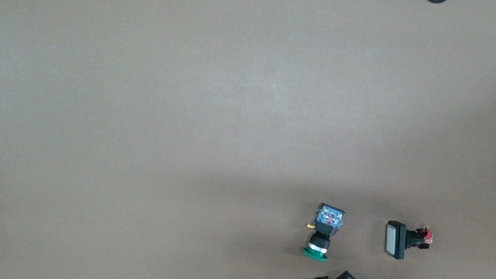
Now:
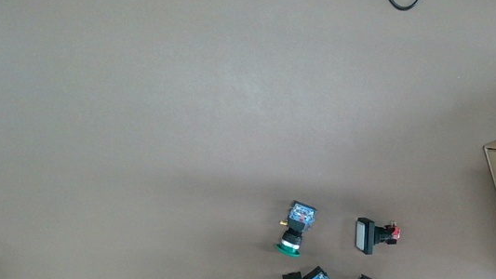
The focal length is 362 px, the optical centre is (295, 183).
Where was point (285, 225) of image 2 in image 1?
[312, 228]
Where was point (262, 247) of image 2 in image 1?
[289, 251]
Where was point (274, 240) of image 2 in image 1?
[301, 243]
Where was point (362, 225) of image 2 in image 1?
[393, 229]
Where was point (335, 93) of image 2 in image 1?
[364, 91]
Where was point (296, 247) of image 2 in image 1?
[324, 251]
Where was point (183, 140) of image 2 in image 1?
[209, 141]
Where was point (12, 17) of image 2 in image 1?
[44, 21]
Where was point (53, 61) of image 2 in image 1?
[82, 64]
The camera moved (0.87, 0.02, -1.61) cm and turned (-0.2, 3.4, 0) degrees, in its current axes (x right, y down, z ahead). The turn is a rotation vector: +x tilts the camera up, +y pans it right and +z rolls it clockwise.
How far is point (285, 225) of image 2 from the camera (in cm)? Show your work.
Same point in image 1: (312, 228)
Lens distortion: small
Without the rotation = (312, 228) rotated by (0.2, -3.4, 0) degrees = (291, 227)
Disparity in x = 291 - 285 = 6 px, too small to triangulate
Depth by eye ≈ 55.3 cm
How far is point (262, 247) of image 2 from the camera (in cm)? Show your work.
Same point in image 1: (289, 251)
Lens distortion: small
Without the rotation = (289, 251) rotated by (0.2, -3.4, 0) degrees = (267, 250)
Disparity in x = 267 - 262 = 5 px, too small to triangulate
Depth by eye ≈ 55.5 cm
